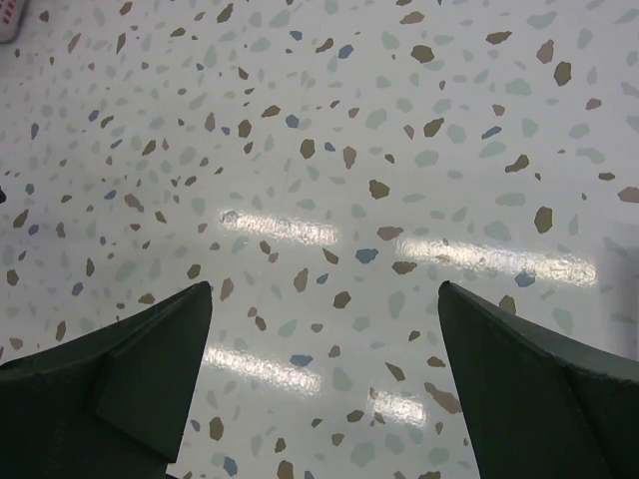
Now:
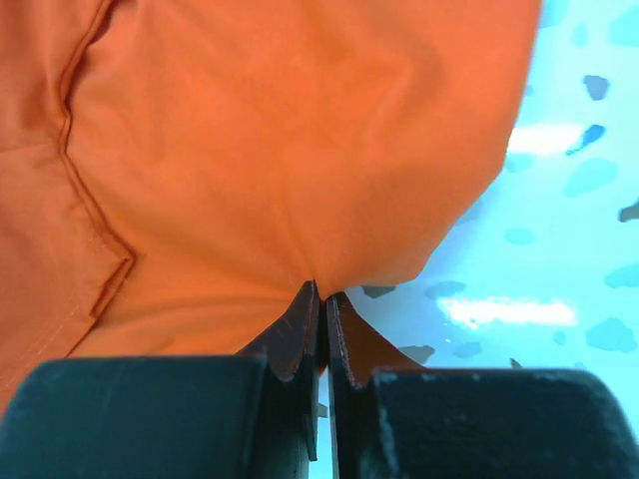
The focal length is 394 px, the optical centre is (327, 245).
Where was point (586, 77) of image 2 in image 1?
[494, 105]
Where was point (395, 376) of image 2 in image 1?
on the gripper
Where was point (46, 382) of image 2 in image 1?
on the gripper
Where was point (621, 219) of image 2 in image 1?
[506, 170]
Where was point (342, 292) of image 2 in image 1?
on the gripper
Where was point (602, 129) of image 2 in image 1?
[500, 128]
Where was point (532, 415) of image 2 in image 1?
on the gripper
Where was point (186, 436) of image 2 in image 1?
on the gripper
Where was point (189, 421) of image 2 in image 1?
on the gripper
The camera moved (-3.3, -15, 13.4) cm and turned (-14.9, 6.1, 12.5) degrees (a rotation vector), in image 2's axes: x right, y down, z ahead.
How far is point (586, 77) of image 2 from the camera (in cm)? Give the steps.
Same point in image 1: (494, 105)
Lens distortion: small
Corrected for the turn = (494, 105) rotated by (14.9, -6.1, -12.5) degrees = (418, -51)
Shift in x = 418 - 586 = -168 px
Pixels from centre = 418 - 327 = 91 px
Depth = (focal length · move right - pixels from centre · move ahead) / shift = (394 · (-3.3) - 91 · 13.4) / (-168) = (-1300.2 - 1219.4) / (-168) = -2519.6 / (-168) = 15.0 cm
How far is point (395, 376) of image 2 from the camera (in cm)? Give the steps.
Same point in image 1: it moves with the camera, so can't triangulate
Depth ≈ 3.6 cm
